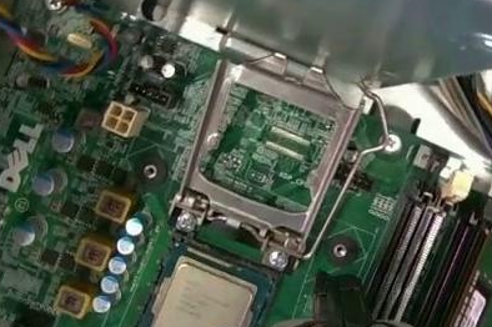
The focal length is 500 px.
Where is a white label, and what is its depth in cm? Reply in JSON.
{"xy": [9, 180], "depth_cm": 18.0}
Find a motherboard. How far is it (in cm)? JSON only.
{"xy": [120, 214], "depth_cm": 17.4}
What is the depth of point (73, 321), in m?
0.180
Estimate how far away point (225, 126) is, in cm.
18.3
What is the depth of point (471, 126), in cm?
18.1
